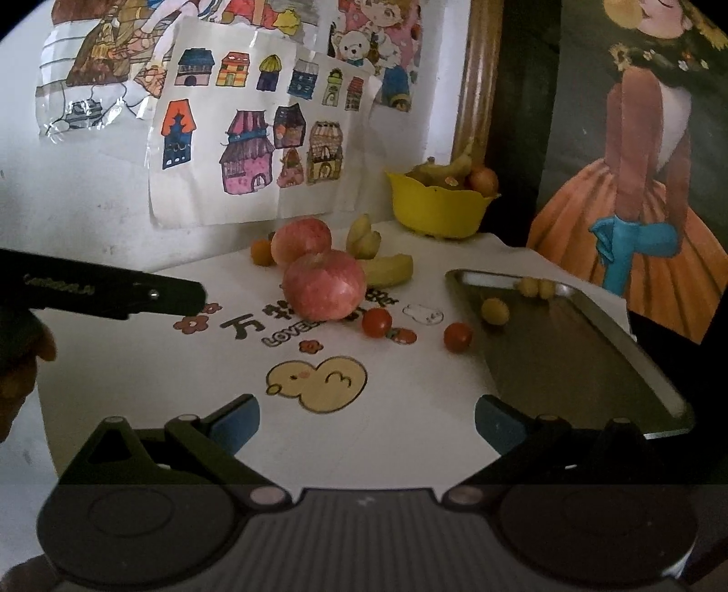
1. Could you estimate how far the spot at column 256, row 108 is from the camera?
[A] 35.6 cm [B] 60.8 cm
A
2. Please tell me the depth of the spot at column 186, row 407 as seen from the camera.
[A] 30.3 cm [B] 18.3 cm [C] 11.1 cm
B
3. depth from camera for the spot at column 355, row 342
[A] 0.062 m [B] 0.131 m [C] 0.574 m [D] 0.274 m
D
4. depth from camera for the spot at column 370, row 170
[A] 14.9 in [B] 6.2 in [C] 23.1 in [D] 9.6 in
C
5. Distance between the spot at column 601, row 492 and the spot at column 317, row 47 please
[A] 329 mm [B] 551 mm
B
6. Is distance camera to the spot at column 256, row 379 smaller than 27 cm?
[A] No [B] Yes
B
